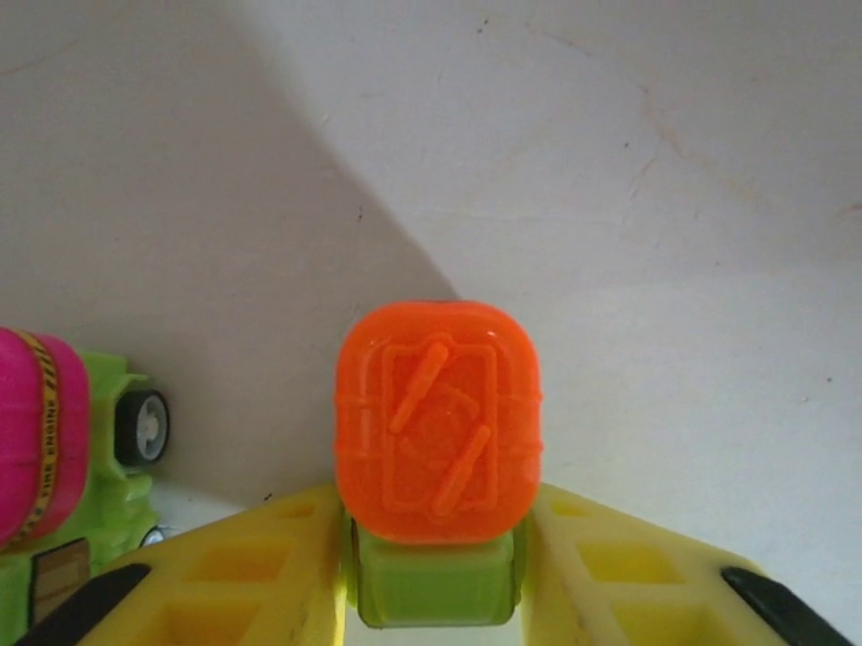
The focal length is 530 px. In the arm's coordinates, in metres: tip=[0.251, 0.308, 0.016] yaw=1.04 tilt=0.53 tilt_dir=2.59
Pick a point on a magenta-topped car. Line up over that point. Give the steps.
Magenta-topped car: pixel (47, 446)
Going straight down, the gripper lands at: (436, 512)
Error right in the picture ~ -0.051 m
Error up in the picture ~ 0.015 m
Picture right, in the arm's axes = (cos(yaw), sin(yaw)) = (cos(1.04), sin(1.04)) = (0.506, 0.862)
Picture up, in the arm's axes = (-sin(yaw), cos(yaw)) = (-0.862, 0.506)
Move = error right * picture right + error up * picture up = -0.051 * (0.506, 0.862) + 0.015 * (-0.862, 0.506) = (-0.039, -0.036) m
New position = tip + move = (0.251, 0.308) + (-0.039, -0.036) = (0.212, 0.272) m
Distance to move = sqrt((-0.039)**2 + (-0.036)**2) = 0.053 m
Lined up before the move (within 0.02 m)? 0.053 >= 0.02, so no
